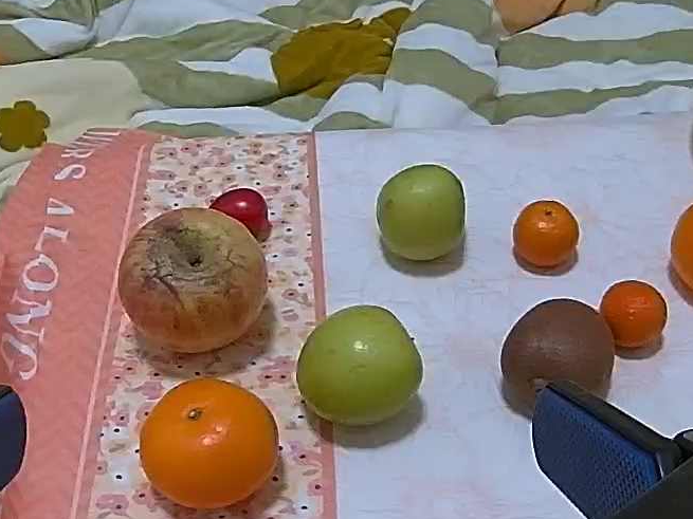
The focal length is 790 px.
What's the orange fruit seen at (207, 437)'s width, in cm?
5.7
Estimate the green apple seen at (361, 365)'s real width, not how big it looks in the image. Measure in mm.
53
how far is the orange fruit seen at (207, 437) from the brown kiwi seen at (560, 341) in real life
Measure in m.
0.162
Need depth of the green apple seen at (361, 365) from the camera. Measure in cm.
33.4
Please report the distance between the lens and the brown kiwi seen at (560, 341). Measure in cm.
34.1
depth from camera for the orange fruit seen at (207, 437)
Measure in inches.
12.3
